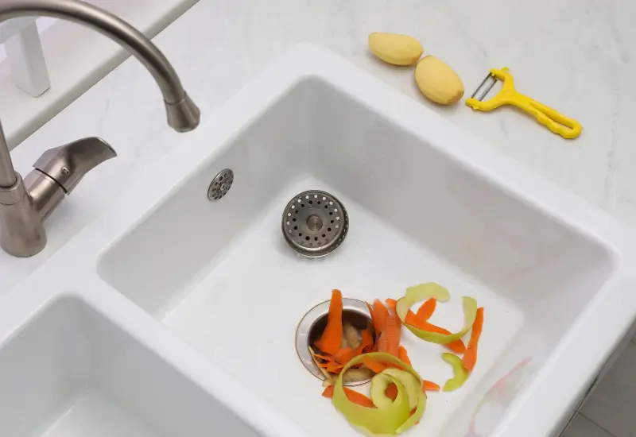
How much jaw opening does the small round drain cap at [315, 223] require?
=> 0.08 m
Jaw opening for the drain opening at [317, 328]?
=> 0.10 m
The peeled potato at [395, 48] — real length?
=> 0.06 m
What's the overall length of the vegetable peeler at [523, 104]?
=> 0.13 m
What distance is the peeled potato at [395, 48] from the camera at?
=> 1.34 m
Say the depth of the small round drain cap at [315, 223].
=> 1.38 m
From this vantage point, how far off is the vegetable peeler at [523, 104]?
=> 1.33 m
